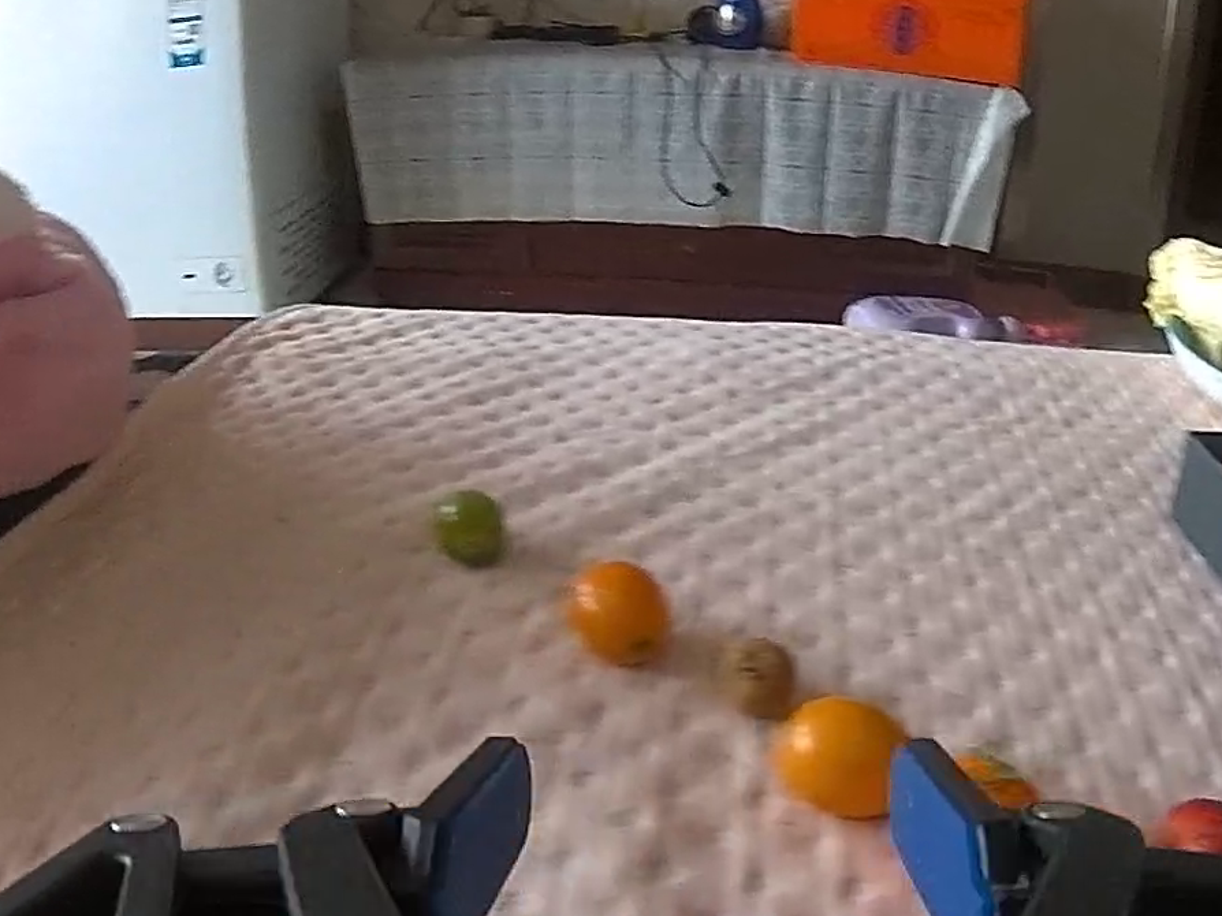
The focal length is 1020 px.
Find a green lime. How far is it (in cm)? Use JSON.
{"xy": [468, 520], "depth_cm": 36.5}
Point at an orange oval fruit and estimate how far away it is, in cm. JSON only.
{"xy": [619, 611], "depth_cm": 32.1}
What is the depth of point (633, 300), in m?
1.873
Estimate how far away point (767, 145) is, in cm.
171.3
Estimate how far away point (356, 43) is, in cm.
198.3
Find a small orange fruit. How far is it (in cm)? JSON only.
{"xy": [833, 753], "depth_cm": 26.5}
